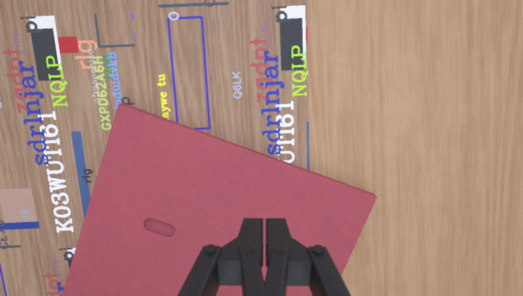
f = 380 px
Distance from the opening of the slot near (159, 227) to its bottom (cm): 0.3
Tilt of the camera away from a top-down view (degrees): 12
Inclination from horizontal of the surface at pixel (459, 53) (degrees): 0
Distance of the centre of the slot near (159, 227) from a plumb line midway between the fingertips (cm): 8.8
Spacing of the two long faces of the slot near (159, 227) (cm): 1.1
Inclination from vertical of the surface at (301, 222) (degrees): 90
